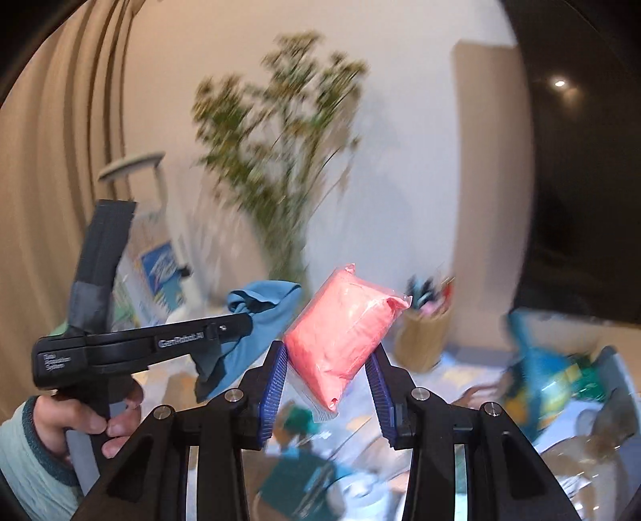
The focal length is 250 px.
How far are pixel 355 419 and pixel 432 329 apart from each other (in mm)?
176

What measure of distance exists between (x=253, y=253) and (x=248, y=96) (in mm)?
336

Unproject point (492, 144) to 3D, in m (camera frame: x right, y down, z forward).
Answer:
(0.253, -0.209, 0.262)

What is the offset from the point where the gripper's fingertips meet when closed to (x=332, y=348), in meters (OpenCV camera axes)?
(0.003, -0.010, -0.030)

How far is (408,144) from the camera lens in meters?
0.319

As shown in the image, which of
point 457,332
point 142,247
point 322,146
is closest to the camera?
point 322,146

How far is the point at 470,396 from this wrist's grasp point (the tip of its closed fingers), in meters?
0.227

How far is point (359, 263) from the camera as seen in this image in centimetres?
44.6

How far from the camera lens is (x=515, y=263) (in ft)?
1.066

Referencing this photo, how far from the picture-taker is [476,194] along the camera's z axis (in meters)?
0.310

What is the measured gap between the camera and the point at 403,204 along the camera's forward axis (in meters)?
0.367

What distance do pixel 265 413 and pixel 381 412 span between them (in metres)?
0.041

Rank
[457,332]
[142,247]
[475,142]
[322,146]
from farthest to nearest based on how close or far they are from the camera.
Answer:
1. [142,247]
2. [457,332]
3. [322,146]
4. [475,142]

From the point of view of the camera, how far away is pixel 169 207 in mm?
586

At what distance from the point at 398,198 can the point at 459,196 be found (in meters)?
0.099

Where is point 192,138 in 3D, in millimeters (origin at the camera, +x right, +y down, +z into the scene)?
(-314, -350, 460)

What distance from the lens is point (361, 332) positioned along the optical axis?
9.8 centimetres

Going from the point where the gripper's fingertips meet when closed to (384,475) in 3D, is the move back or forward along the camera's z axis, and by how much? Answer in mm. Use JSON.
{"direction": "forward", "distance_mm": 76}

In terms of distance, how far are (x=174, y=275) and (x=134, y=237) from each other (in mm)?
162

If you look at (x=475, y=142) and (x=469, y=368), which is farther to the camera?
(x=469, y=368)

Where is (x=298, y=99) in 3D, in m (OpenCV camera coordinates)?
(-0.037, -0.278, 0.298)

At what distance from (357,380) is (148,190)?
2.464ft

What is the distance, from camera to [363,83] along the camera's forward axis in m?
0.294

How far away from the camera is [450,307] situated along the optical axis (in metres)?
0.353

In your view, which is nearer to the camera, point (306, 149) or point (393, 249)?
point (306, 149)

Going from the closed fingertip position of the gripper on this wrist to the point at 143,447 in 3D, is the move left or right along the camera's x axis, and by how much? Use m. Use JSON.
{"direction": "left", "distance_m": 0.054}
